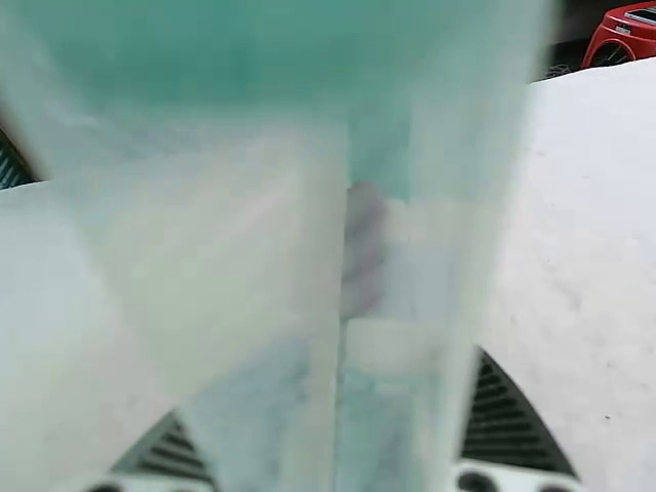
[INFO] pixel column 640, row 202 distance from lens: 11.3 in.
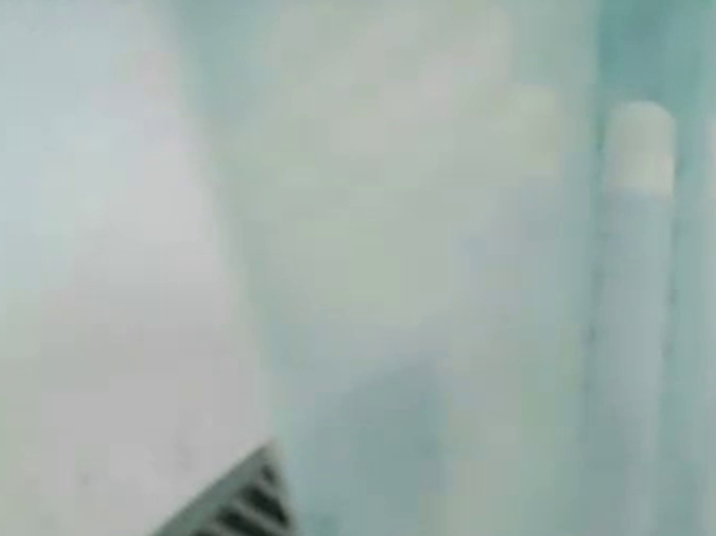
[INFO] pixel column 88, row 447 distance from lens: 9.3 in.
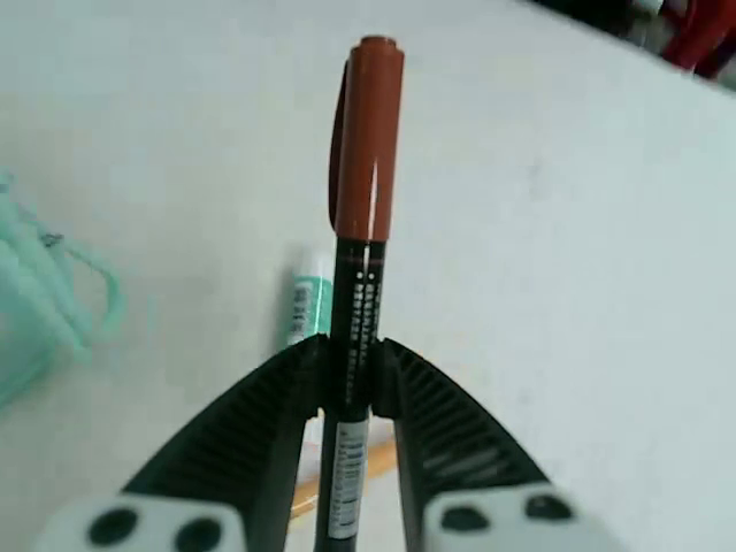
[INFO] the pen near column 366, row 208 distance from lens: 5.0 in.
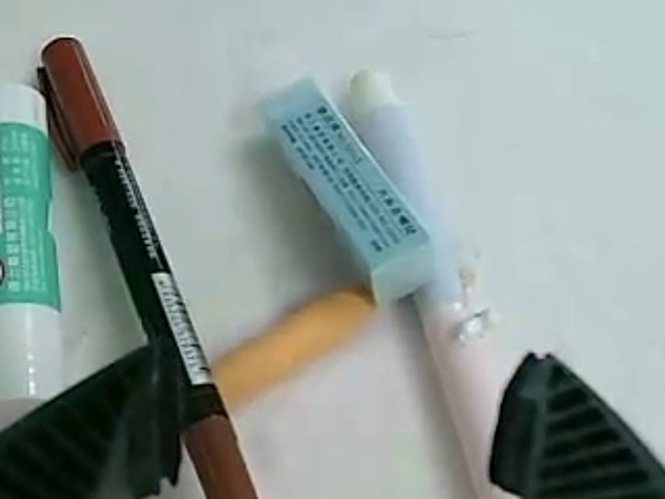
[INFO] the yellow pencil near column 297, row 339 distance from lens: 7.7 in.
